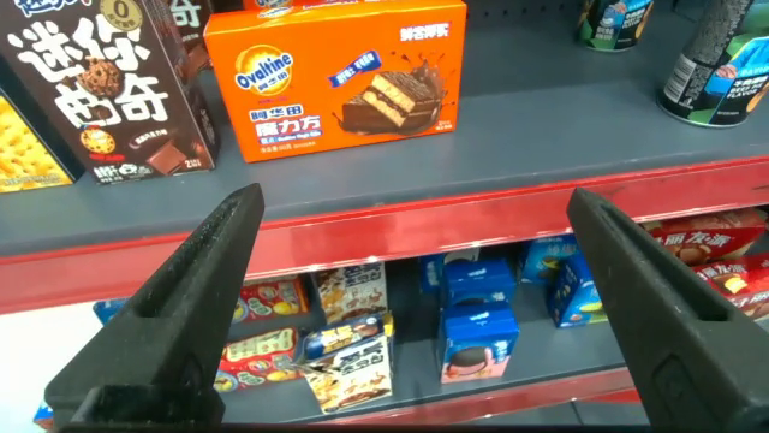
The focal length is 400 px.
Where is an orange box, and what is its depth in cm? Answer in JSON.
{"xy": [340, 72], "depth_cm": 27.7}
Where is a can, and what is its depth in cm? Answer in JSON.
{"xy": [613, 19], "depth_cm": 41.6}
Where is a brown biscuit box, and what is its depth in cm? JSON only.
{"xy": [94, 49], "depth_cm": 23.5}
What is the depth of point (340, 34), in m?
0.259
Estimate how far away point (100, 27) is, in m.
0.228
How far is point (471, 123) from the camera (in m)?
0.344
